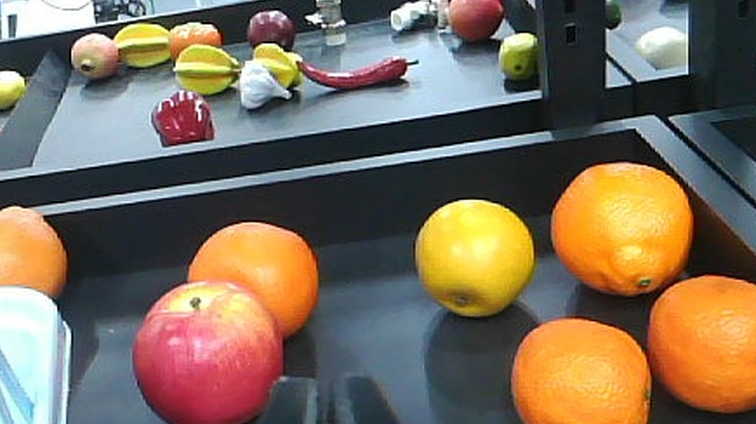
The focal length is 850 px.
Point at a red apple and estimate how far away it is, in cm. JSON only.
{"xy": [207, 348], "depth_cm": 52.2}
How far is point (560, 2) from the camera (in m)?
0.728
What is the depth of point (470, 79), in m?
1.160
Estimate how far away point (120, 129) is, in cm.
119.5
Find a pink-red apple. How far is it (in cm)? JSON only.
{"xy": [96, 58], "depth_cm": 143.5}
